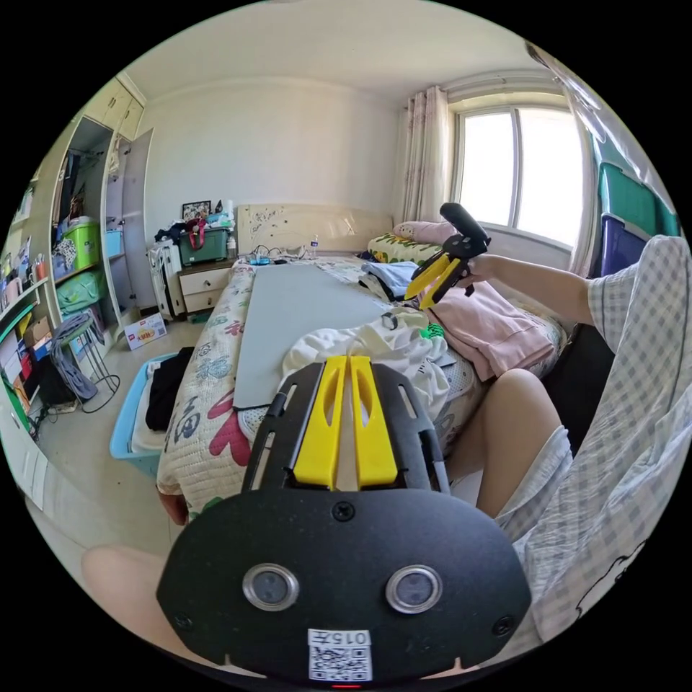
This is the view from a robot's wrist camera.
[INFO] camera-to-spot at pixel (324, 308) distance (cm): 60.3
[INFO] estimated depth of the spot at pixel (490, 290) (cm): 54.6
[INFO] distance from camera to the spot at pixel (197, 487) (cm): 18.7
